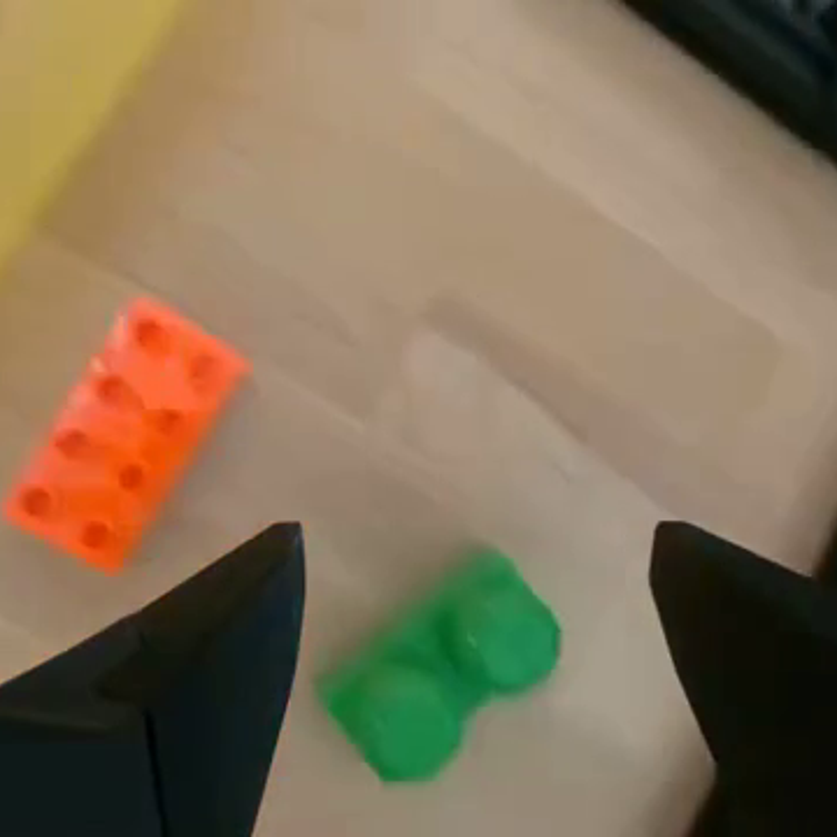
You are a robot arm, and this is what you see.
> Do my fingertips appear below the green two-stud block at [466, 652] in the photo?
no
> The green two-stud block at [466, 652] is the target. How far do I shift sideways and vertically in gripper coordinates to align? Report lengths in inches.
right: 0.2 inches, down: 2.5 inches
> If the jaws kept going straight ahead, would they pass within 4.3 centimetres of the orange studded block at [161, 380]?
no
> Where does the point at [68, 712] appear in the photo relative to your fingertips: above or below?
below
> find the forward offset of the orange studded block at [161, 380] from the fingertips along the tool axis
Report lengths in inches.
about 3.0 inches
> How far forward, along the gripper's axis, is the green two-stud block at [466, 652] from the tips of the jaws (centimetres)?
about 6.0 centimetres
